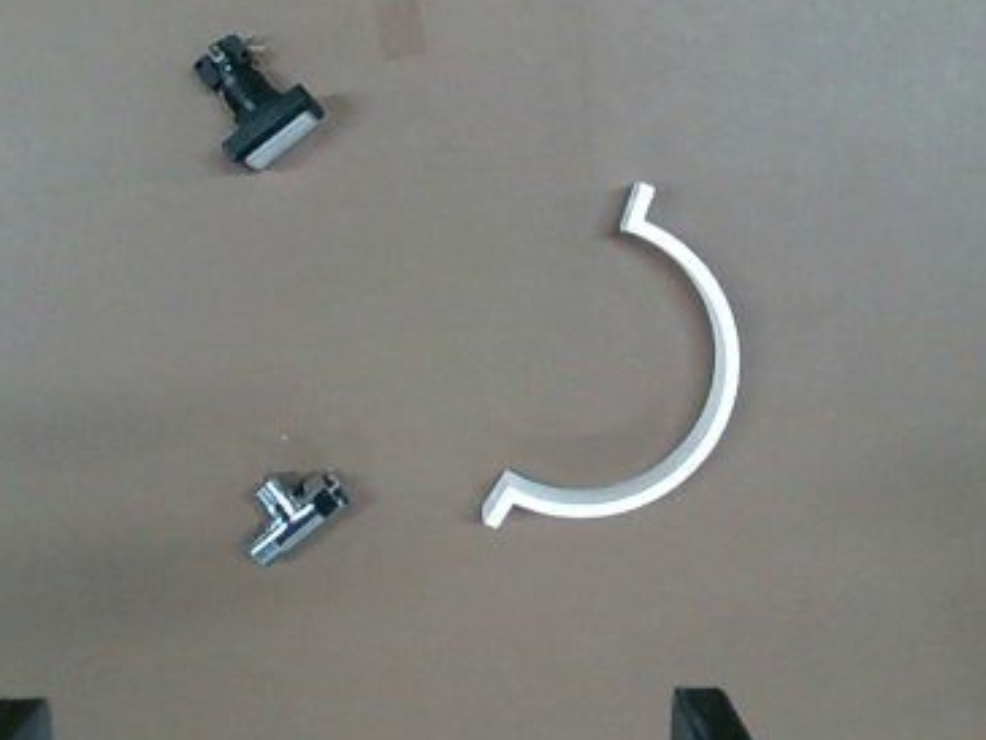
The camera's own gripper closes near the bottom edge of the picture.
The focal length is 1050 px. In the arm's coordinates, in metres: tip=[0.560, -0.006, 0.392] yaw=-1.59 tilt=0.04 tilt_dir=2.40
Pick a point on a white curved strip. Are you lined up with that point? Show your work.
White curved strip: pixel (513, 491)
Where the gripper would land: (433, 351)
Gap right in the picture: about 0.041 m
Gap up in the picture: about -0.073 m
Picture right, in the arm's axes = (cos(yaw), sin(yaw)) = (cos(-1.59), sin(-1.59)) = (-0.019, -1.000)
Picture up, in the arm's axes = (-sin(yaw), cos(yaw)) = (1.000, -0.019)
Move = gap right * picture right + gap up * picture up = 0.041 * (-0.019, -1.000) + (-0.073) * (1.000, -0.019) = (-0.074, -0.040) m
New position = tip + move = (0.560, -0.006) + (-0.074, -0.040) = (0.486, -0.046) m
Length of the move = sqrt((-0.074)^2 + (-0.040)^2) = 0.084 m
Lined up (within 0.02 m)? 0.084 >= 0.02, so no
